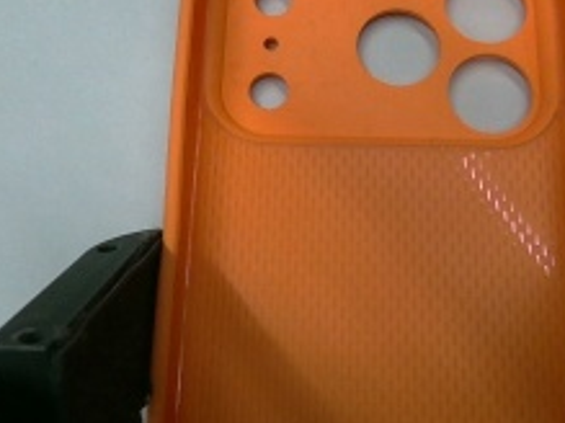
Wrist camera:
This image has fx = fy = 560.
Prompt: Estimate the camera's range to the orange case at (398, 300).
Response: approx. 3.4 in

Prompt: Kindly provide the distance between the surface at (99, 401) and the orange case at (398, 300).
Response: approx. 1.8 in

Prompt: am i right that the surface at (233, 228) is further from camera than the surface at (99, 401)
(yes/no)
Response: yes

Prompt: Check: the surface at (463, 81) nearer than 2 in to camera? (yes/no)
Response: no

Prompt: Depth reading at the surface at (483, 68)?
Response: approx. 3.8 in

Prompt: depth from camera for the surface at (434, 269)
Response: approx. 3.4 in

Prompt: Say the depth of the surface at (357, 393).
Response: approx. 3.3 in

